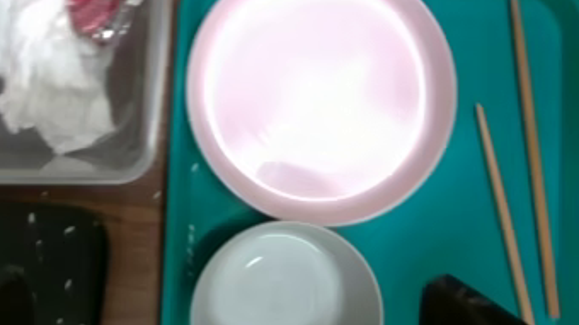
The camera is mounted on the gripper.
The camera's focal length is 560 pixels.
The approach-axis offset between the TCP and the bowl seen at (x=286, y=305) is 208 mm.
To be in line with the teal tray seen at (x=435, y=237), the fingertips should slide 148 mm to the right.
Looking down the gripper's axis, the fingertips are behind the teal tray by 244 mm.
Aligning the TCP with the bowl seen at (x=286, y=305) requires a shift to the right.
The distance from the camera to the chopstick seen at (x=484, y=125) is 405 mm.
According to the wrist camera, the bowl seen at (x=286, y=305) sits relative to the claw's center line at 219 mm down.
The left-right offset of the chopstick seen at (x=484, y=125) with respect to the end effector is 187 mm to the right.
